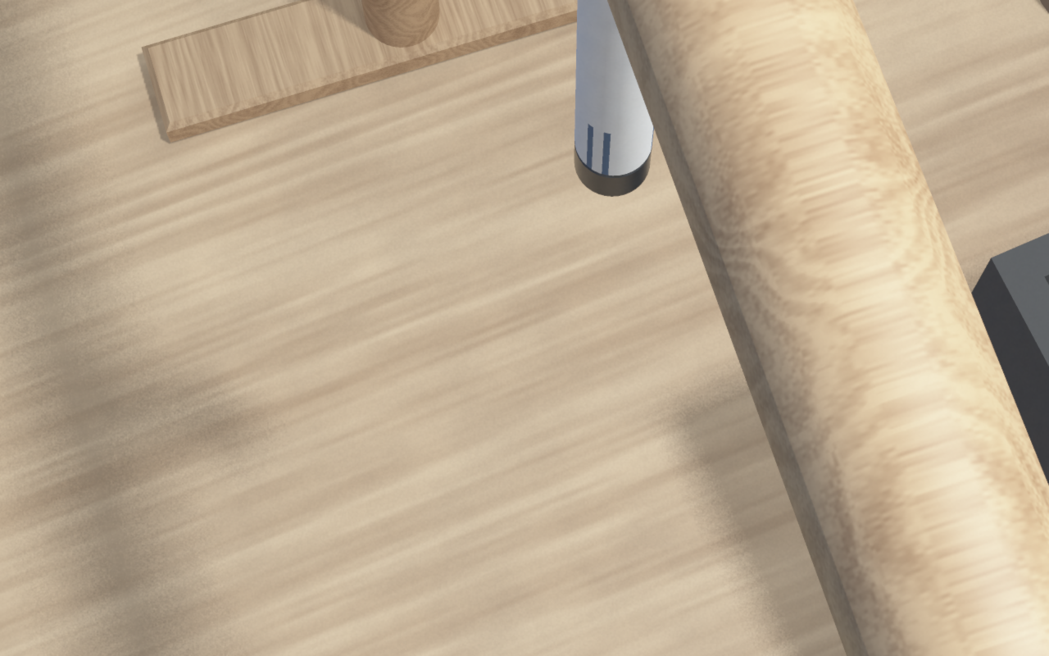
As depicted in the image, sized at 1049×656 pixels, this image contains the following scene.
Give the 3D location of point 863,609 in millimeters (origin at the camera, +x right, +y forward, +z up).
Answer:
(31, 201, -25)

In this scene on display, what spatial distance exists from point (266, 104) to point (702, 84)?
482 mm

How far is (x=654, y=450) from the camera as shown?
2.158 feet

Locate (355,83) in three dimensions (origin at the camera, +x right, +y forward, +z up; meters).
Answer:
(-0.052, 0.689, 0.076)

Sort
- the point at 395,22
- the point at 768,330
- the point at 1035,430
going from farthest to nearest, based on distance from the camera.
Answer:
the point at 395,22
the point at 1035,430
the point at 768,330

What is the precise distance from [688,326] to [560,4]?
0.356 ft

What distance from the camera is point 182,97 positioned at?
681 mm

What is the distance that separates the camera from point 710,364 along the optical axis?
66.6cm

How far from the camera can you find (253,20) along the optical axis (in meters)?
0.689

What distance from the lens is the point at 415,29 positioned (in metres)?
0.675

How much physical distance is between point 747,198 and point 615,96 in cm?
9.8

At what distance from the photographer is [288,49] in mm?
685

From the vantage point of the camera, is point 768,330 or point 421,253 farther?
point 421,253

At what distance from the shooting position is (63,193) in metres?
0.685

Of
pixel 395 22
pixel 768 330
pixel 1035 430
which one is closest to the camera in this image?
pixel 768 330

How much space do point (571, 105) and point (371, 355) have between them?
101 mm

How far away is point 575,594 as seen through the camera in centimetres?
64.5

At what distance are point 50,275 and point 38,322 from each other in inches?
0.61

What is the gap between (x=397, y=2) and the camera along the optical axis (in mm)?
655

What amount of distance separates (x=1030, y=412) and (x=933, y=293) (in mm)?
261

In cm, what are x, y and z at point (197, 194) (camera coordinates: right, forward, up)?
(-10.0, 68.4, 4.1)
